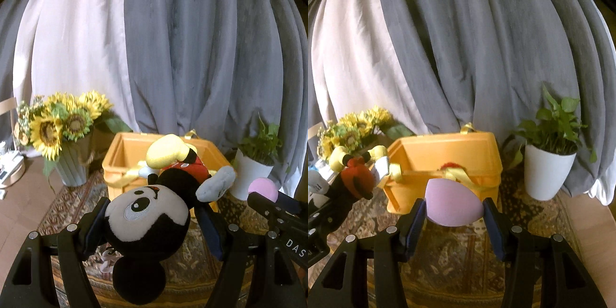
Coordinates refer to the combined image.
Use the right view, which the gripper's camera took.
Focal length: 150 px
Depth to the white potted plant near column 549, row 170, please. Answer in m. Roughly 0.29 metres.
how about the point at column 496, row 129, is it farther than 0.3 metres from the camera yes
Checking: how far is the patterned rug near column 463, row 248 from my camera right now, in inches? 10 inches.
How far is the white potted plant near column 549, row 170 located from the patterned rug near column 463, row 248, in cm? Best guess: 25 centimetres.
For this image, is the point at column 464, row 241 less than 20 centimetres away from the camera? no
